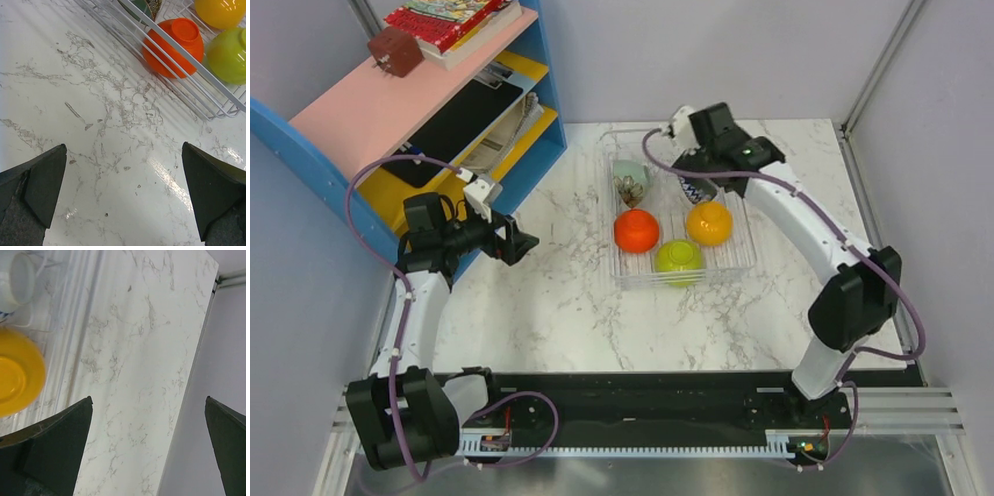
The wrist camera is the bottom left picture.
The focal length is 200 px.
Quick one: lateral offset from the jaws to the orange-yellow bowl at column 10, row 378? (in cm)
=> left by 14.2
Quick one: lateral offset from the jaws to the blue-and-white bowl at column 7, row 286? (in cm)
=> left by 11.9
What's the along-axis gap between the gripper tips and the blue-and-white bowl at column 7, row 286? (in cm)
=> 8.6
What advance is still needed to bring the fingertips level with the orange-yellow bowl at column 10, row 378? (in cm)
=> 4.9
